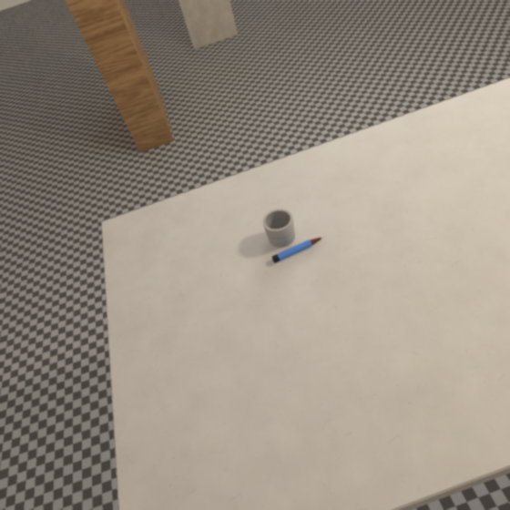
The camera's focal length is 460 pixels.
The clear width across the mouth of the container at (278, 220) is 4.0 cm.
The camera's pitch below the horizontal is 48°.
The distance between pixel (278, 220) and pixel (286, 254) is 6.7 cm.
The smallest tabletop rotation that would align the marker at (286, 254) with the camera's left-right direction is 22°.
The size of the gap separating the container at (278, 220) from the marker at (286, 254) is 1.3 cm.
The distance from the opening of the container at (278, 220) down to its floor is 3.8 cm.
